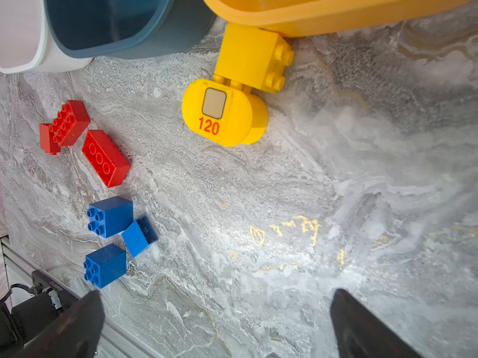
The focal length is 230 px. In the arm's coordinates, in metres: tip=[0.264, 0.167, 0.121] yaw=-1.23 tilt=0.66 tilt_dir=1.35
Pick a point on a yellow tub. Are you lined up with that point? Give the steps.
Yellow tub: at (329, 8)
Where the gripper would land if lowered straight down: (287, 220)
Error right in the picture ≈ 0.032 m
Error up in the picture ≈ 0.111 m
Picture right, in the arm's axes = (cos(yaw), sin(yaw)) = (cos(-1.23), sin(-1.23)) = (0.334, -0.942)
Picture up, in the arm's axes = (-sin(yaw), cos(yaw)) = (0.942, 0.334)
Move = error right × picture right + error up × picture up = 0.032 × (0.334, -0.942) + 0.111 × (0.942, 0.334) = (0.115, 0.007) m
New position = tip + move = (0.264, 0.167) + (0.115, 0.007) = (0.379, 0.174) m
Distance to move = √(0.115² + 0.007²) = 0.115 m
Lined up (within 0.02 m)? 0.115 ≥ 0.02, so no
